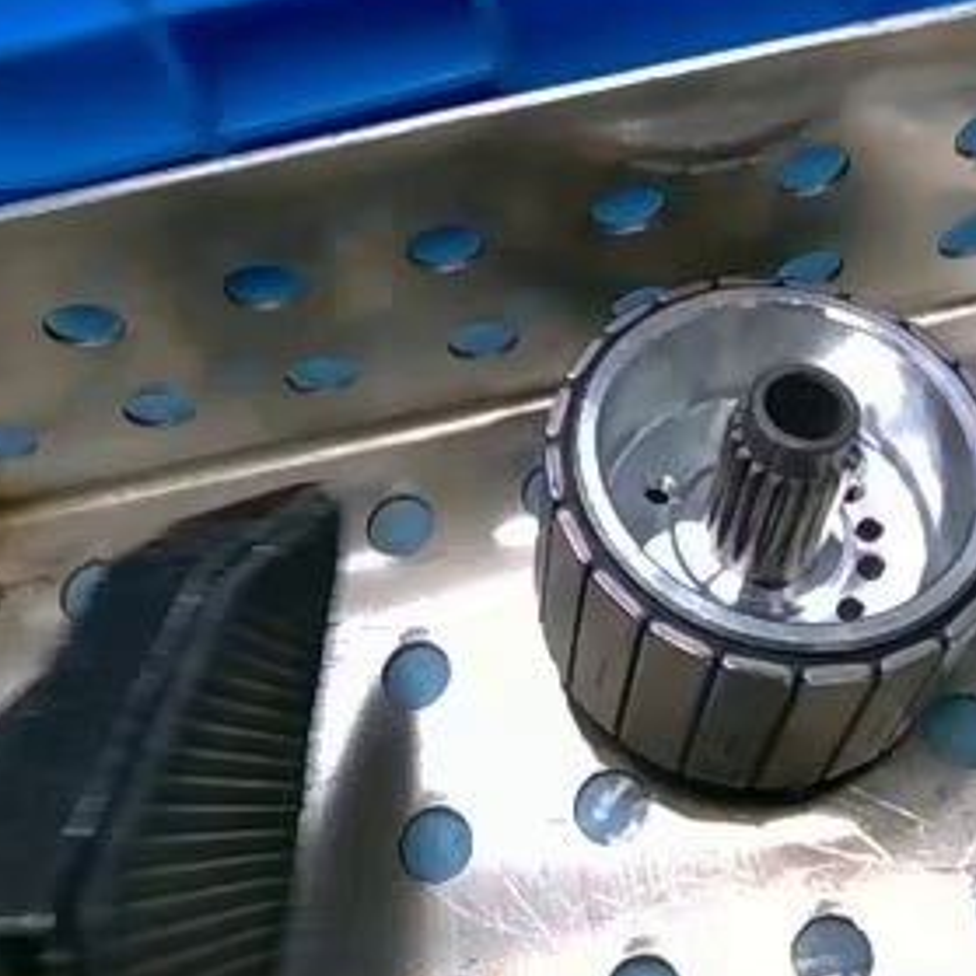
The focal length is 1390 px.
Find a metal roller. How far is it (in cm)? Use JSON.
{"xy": [781, 484], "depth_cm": 9.2}
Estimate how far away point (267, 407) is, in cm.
12.6
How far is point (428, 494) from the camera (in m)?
0.130
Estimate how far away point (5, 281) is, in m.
0.106
